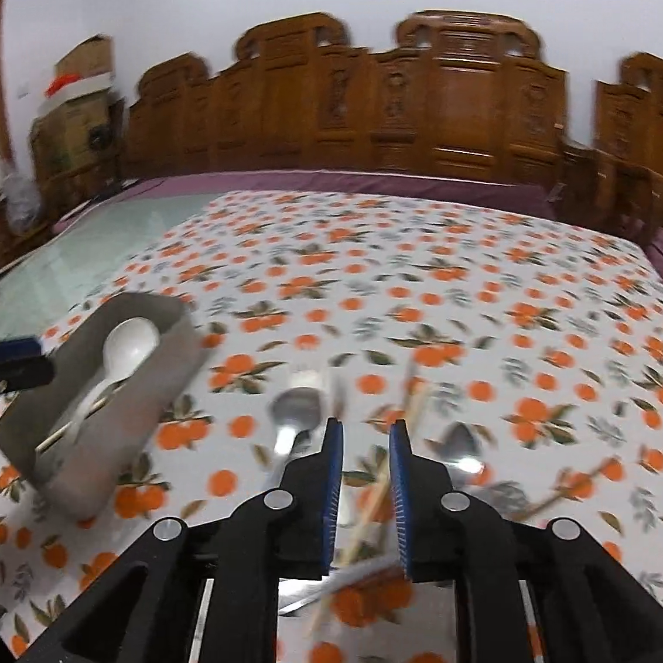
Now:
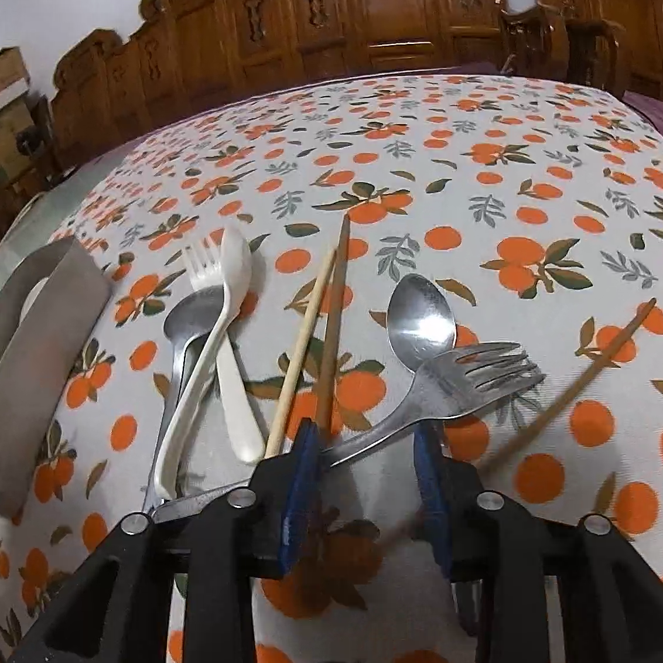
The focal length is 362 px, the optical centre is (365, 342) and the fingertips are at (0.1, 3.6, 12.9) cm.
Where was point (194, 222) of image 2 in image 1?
[284, 317]
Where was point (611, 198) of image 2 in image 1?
[609, 368]
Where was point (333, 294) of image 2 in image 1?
[400, 419]
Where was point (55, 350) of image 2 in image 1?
[153, 396]
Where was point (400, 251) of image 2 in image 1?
[450, 396]
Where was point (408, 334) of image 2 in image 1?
[452, 464]
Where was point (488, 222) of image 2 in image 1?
[514, 383]
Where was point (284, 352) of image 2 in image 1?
[363, 455]
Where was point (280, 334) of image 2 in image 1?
[360, 441]
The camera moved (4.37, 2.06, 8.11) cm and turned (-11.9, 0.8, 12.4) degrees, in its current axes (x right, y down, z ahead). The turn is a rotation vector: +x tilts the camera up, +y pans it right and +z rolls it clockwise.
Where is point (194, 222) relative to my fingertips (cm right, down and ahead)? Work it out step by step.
Same point in image 1: (284, 317)
Lens distortion: too large to triangulate
Estimated depth ≈ 26.1 cm
Right of the camera ≈ -14.0 cm
Down from the camera ≈ -9.9 cm
Offset = (right, down, depth) − fingertips = (-14.0, -9.9, 26.1) − (0.1, 3.6, 12.9) = (-14.1, -13.5, 13.2) cm
Is that point where the fingertips would close? no
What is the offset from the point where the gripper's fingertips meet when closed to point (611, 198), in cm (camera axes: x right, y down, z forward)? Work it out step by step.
Same point in image 1: (609, 368)
Lens distortion: too large to triangulate
Estimated depth ≈ 20.2 cm
Right of the camera ≈ 17.8 cm
Down from the camera ≈ -10.5 cm
Offset = (right, down, depth) − fingertips = (17.8, -10.5, 20.2) − (0.1, 3.6, 12.9) = (17.7, -14.1, 7.3) cm
Is that point where the fingertips would close? no
